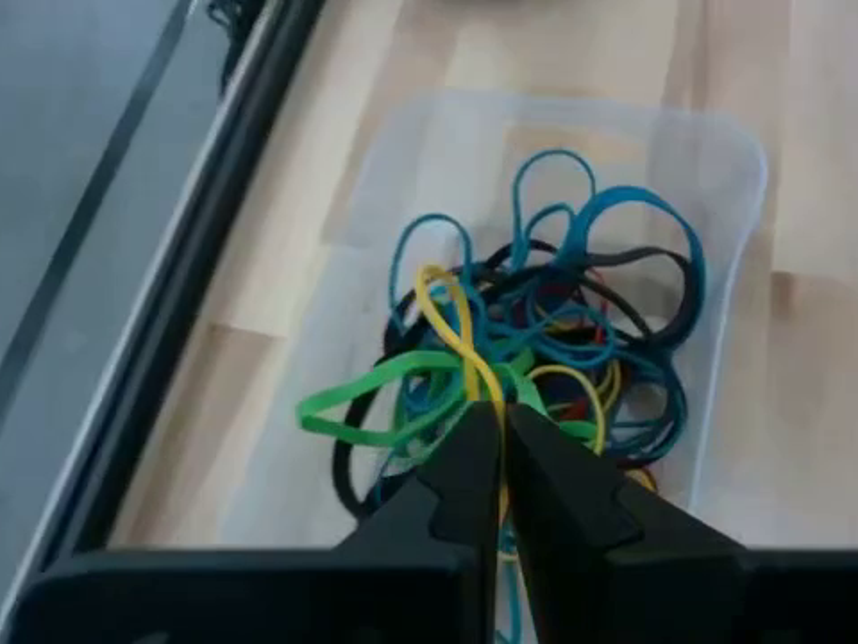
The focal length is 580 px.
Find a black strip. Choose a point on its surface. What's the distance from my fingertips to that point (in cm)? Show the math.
Where the fingertips would meet: pixel (503, 428), depth ~ 11.0 cm
Black strip: pixel (84, 512), depth ~ 26.3 cm
Ahead = object depth - fingertip depth = 26.3 - 11.0 = 15.3 cm
Right of the fingertips ~ -17.7 cm
Down from the fingertips ~ 6.6 cm
Straight-line distance = sqrt(ahead**2 + right**2 + down**2) = sqrt(15.3**2 + (-17.7)**2 + 6.6**2) = 24.3 cm
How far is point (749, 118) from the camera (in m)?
0.281
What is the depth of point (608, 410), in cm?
22.0
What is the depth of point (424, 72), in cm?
33.4
